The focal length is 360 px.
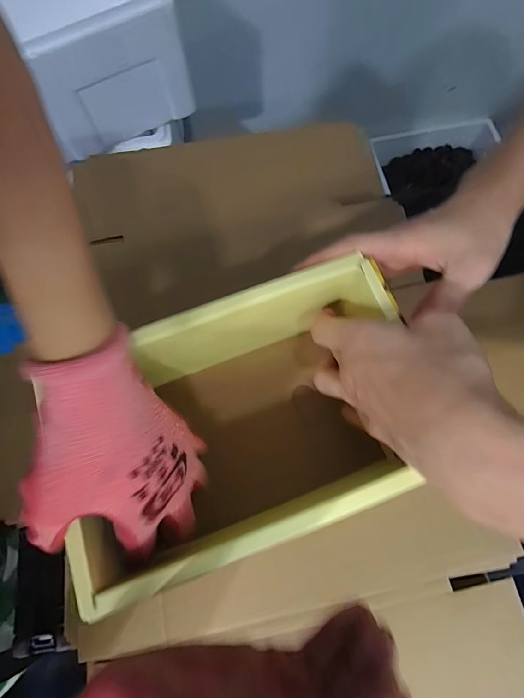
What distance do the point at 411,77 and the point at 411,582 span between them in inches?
51.10

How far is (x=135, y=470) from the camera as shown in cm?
18.5

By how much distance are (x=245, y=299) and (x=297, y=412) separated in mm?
130

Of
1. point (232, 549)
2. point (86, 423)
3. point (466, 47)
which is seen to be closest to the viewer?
point (86, 423)

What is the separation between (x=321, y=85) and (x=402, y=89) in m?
0.253

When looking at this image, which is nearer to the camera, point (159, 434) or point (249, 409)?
point (159, 434)

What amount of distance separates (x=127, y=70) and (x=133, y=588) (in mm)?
752

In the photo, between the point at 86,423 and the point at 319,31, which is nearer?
the point at 86,423

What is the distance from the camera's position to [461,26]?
0.936 metres

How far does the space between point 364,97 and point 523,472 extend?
1301mm

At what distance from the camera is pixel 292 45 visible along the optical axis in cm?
91.9

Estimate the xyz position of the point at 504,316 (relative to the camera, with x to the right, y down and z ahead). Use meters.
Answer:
(0.224, -0.030, 0.336)

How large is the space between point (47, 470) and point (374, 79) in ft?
4.292

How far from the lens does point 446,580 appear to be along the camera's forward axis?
0.284m

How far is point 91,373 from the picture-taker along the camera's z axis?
0.168 metres

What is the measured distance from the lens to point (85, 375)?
0.167m

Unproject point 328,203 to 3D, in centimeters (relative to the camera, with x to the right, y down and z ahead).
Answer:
(7.1, -15.6, 39.0)

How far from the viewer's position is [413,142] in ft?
4.150

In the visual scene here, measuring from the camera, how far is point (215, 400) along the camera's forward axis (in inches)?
12.47

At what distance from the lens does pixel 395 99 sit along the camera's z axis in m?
1.134

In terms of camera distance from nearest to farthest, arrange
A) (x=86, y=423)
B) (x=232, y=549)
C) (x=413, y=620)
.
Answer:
(x=86, y=423), (x=232, y=549), (x=413, y=620)

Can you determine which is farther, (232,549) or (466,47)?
(466,47)

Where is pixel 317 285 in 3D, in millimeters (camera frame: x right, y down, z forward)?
(37, -43, 245)
